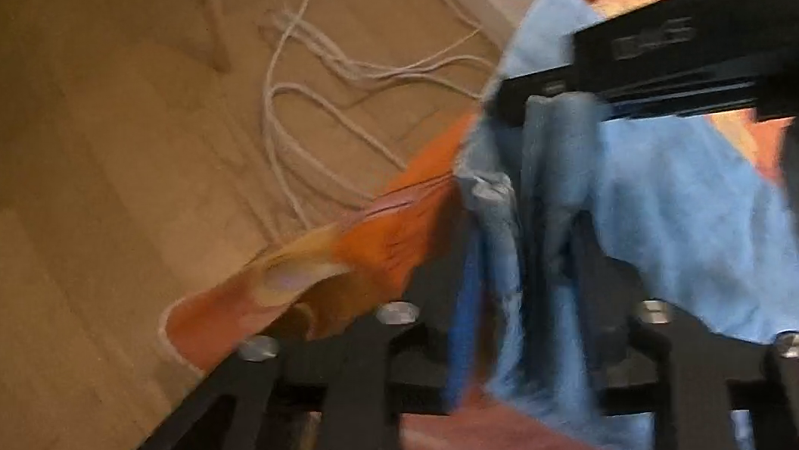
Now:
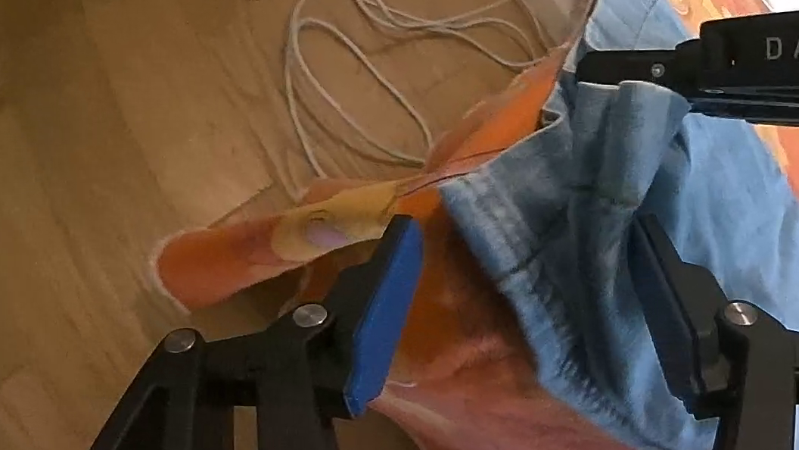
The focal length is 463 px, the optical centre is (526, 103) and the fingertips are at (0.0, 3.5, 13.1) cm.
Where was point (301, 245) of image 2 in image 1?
[268, 291]
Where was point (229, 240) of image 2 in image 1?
[218, 297]
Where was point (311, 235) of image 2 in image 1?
[272, 280]
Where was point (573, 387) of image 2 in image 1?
[517, 391]
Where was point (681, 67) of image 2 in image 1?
[572, 79]
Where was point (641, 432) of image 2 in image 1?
[593, 430]
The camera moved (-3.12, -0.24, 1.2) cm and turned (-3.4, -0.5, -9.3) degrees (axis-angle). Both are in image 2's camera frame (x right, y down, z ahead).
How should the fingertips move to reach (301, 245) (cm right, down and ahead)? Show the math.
In image 1: (268, 291)
Lens distortion: too large to triangulate
Estimated depth ≈ 15.5 cm
Right of the camera ≈ -8.5 cm
Down from the camera ≈ 5.4 cm
Offset = (right, down, depth) - fingertips = (-8.5, 5.4, 15.5) - (0.0, 3.5, 13.1) = (-8.5, 1.9, 2.4) cm
If I closed now, would that point be between the fingertips? no
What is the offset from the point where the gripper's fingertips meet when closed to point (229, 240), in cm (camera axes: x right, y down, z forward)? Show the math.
In image 1: (218, 297)
Lens distortion: too large to triangulate
Estimated depth ≈ 18.7 cm
Right of the camera ≈ -14.6 cm
Down from the camera ≈ 6.8 cm
Offset = (right, down, depth) - fingertips = (-14.6, 6.8, 18.7) - (0.0, 3.5, 13.1) = (-14.6, 3.3, 5.6) cm
If I closed now, would that point be between the fingertips? no
